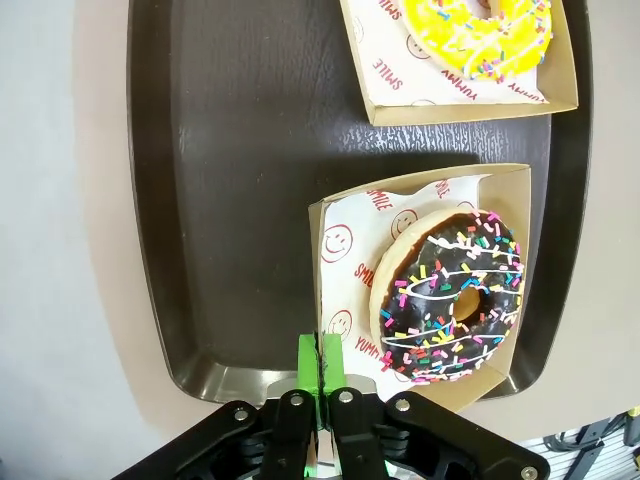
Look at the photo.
Camera-to-point (388, 320) range? Reply in plain English.
15.7 cm from the camera.
Checking: how far is the yellow donut at (478, 28) from my camera right now? Reply in plain English.
I'd say 15.1 cm.
What's the as-the-crow-flies distance from the yellow donut at (478, 28) to point (287, 22)? Reply in plain English.
Looks like 11.1 cm.
Compared with point (287, 22), is point (545, 266) closer to the camera?
No
how far apart point (371, 34) and point (572, 79)
Reply in plain English.
12.3 cm or so.
From point (545, 266), how far is point (150, 120)? Reply in plain English.
That's roughly 28.3 cm.
Kindly provide the distance between point (388, 320) and point (206, 314). Reply in plain English.
Just about 15.1 cm.
